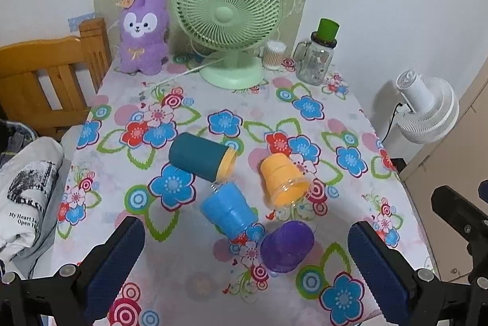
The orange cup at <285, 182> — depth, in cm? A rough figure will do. 37 cm
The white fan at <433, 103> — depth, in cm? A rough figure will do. 69 cm
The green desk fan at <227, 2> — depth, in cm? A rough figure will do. 38 cm
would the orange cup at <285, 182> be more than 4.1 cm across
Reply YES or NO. YES
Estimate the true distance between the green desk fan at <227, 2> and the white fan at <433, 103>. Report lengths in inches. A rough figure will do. 31 in
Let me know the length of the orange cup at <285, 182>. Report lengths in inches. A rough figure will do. 4 in
